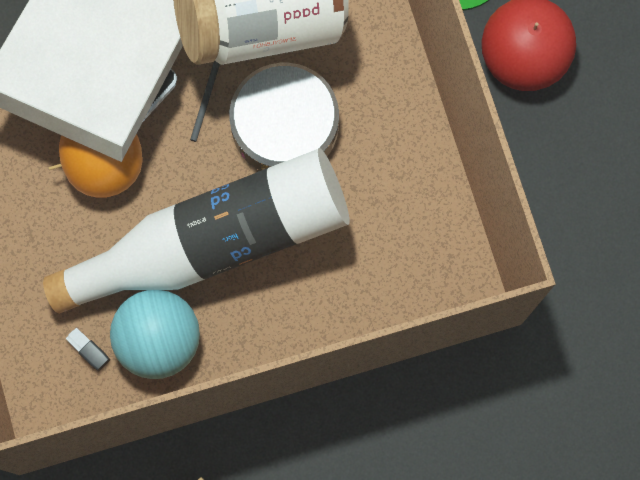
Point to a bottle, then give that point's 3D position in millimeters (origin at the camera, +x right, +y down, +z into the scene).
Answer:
[212,233], at (-78, -5, 1073)

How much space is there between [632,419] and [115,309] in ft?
1.331

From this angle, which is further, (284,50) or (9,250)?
(9,250)

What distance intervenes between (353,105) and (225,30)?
0.550 ft

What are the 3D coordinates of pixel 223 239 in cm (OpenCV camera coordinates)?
(-7.0, 0.0, 107.3)

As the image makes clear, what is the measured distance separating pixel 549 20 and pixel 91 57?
34.7 cm

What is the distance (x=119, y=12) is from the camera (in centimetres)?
110.9

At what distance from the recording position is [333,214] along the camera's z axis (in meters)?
1.064

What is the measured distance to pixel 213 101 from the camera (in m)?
1.185

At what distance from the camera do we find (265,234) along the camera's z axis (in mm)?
1071

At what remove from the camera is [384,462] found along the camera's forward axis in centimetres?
112.8

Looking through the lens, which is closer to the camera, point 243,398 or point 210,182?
point 243,398

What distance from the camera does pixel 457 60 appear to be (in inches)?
42.17

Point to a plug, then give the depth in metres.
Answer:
(88, 350), 1.130 metres

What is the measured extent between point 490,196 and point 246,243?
0.184 metres

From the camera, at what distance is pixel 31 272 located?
115.5cm

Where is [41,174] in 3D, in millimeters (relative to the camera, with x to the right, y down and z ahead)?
(-220, -52, 1172)

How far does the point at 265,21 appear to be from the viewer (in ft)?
3.471
